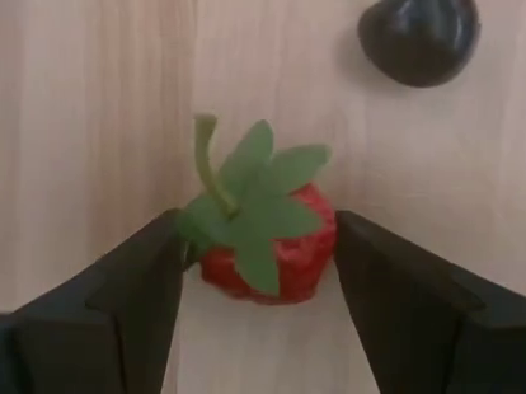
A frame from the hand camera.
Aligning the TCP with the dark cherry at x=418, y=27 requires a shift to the right.
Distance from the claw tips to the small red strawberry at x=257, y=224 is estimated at 1.4 centimetres.
